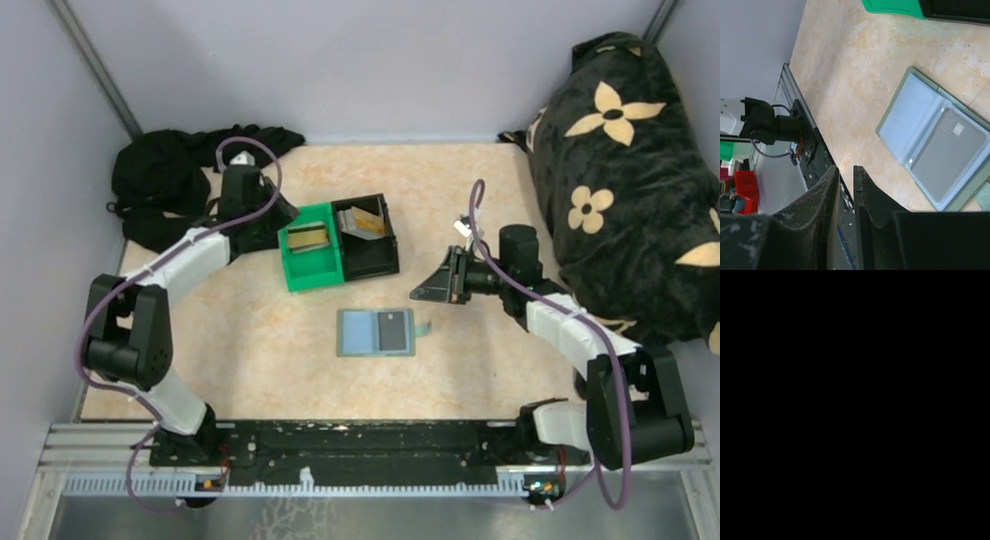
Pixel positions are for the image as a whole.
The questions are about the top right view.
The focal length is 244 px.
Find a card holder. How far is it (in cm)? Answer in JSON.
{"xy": [907, 118], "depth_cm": 29.3}
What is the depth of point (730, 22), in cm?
67.0
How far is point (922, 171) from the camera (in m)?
0.270
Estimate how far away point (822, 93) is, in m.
0.536
